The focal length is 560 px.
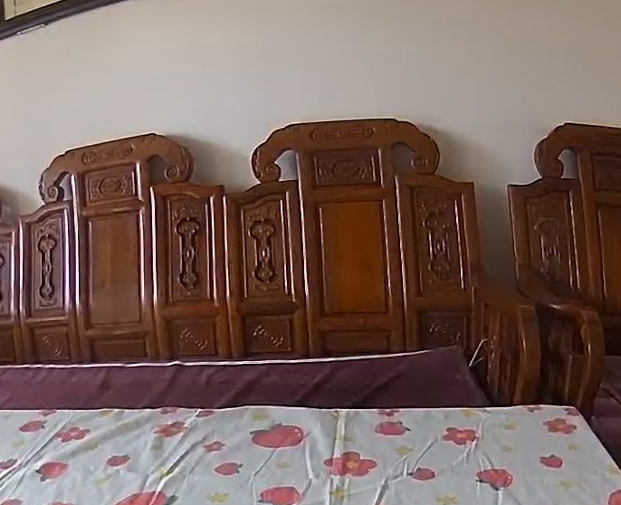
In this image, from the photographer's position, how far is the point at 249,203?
62.72 inches

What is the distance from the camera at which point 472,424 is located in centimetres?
80.8

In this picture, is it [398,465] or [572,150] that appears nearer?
[398,465]

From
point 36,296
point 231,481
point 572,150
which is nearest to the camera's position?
point 231,481

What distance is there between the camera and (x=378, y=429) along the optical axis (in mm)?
805

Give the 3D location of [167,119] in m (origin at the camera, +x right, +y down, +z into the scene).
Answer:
(-0.418, -0.420, 1.645)

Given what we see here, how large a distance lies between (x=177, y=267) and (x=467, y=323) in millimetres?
832

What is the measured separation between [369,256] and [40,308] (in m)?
1.04

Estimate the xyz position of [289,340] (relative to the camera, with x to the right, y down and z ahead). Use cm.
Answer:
(-5.9, 24.4, 153.4)

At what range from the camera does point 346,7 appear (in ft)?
5.08

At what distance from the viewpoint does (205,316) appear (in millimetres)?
1569

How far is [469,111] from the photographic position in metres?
1.54

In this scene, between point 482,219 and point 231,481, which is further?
point 482,219

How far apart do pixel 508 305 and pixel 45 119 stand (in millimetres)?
1498

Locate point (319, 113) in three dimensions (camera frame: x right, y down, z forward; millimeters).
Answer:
(33, -406, 1594)

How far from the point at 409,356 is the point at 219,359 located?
532mm

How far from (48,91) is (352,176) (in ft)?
3.36

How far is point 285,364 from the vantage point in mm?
1437

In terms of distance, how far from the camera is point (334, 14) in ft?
5.10

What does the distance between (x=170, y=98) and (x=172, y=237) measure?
43.8cm

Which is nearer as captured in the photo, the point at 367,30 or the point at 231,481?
the point at 231,481

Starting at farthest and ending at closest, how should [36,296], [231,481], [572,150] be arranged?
[36,296] → [572,150] → [231,481]

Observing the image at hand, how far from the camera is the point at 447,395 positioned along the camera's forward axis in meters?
1.19
